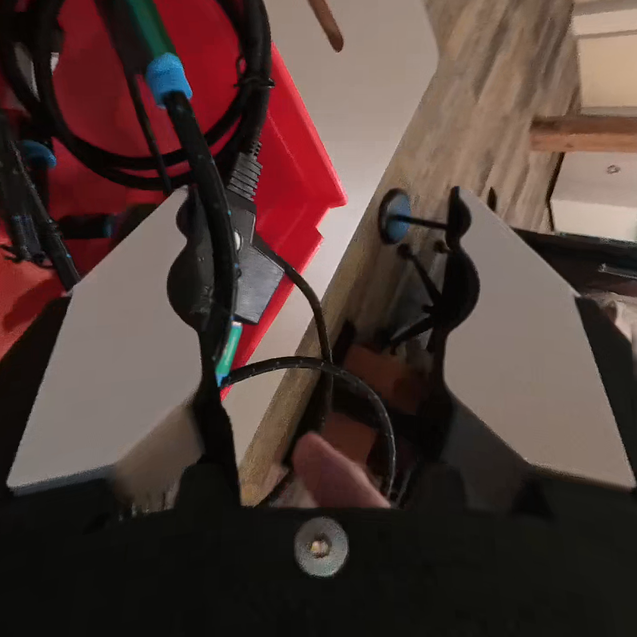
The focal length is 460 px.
the spot at [571, 45] / the loose black connector at pixel [252, 267] distance: 464.0 centimeters
the spot at [421, 266] → the green plug at pixel [139, 17] length: 223.5 centimeters
the spot at [302, 0] depth value: 35.2 centimeters
farther one between the spot at [481, 579] and the green plug at pixel [139, 17]: the green plug at pixel [139, 17]
the spot at [147, 450]/the loose black connector at pixel [252, 267] farther from lens: the loose black connector at pixel [252, 267]
depth to the spot at [421, 266]: 226.9 centimeters
